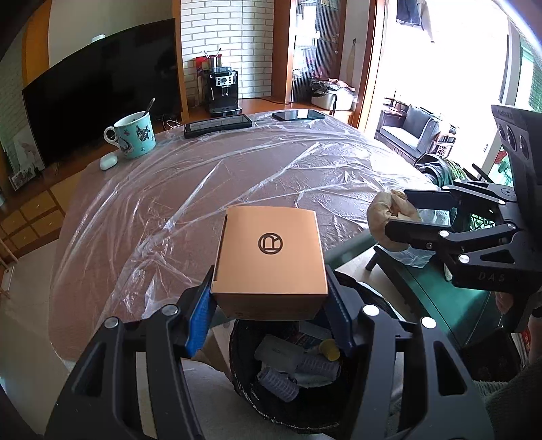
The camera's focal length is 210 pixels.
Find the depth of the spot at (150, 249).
21.0 cm
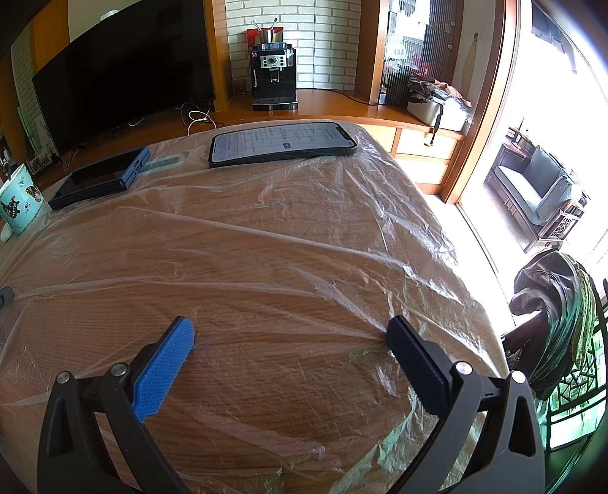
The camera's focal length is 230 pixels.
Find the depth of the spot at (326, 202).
16.9 cm
